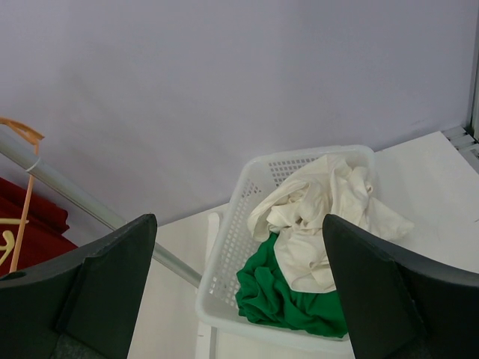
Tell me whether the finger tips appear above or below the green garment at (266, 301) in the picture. The finger tips appear above the green garment at (266, 301) in the picture.
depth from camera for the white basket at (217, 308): From the viewpoint of this photo, the white basket is 48.0 cm away.
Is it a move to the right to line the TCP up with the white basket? Nope
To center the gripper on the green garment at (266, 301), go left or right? The lateral correction needed for the green garment is to the right.
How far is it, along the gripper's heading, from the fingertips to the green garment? The approach-axis offset between the TCP and the green garment is 6.3 cm.
